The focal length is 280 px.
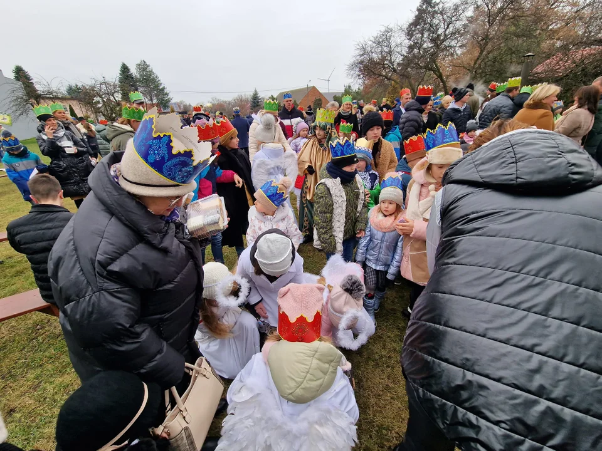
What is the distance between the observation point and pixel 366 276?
304 centimetres

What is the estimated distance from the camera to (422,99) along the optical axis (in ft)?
20.1

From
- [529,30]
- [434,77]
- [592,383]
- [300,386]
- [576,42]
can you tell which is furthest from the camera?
[434,77]

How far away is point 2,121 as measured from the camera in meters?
9.83

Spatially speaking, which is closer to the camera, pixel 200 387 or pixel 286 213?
pixel 200 387

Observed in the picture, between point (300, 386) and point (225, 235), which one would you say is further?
point (225, 235)

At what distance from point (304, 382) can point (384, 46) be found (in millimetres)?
29852

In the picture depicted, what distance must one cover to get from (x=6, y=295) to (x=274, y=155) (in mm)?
4238

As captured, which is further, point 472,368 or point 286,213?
point 286,213

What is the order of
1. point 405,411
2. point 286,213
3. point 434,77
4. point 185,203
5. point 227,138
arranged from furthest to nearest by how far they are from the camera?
point 434,77
point 227,138
point 286,213
point 405,411
point 185,203

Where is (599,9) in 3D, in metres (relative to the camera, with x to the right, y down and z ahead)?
(12.42, -9.00, 11.63)

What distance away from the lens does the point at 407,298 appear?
3.53 m

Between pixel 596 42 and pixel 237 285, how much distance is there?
57.4ft

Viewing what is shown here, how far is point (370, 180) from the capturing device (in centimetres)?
394

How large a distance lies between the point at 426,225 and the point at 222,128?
9.27ft

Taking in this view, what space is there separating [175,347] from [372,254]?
82.5 inches

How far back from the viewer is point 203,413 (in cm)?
160

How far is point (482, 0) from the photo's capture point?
1956cm

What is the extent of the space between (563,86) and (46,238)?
58.0ft

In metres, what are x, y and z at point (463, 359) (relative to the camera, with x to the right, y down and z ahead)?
(0.57, 0.47, 0.98)

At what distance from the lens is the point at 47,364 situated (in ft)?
9.18

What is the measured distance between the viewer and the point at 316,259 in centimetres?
431

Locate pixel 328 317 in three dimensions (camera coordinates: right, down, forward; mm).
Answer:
(220, 741, 2252)
